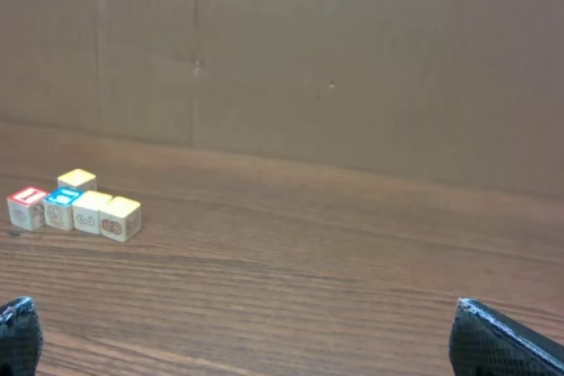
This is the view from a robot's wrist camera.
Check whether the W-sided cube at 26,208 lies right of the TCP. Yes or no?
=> no
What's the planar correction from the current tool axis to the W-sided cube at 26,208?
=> left by 0.214 m, down by 0.140 m
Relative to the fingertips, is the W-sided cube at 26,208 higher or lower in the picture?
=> higher
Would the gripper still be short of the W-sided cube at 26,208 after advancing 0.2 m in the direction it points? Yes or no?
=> yes
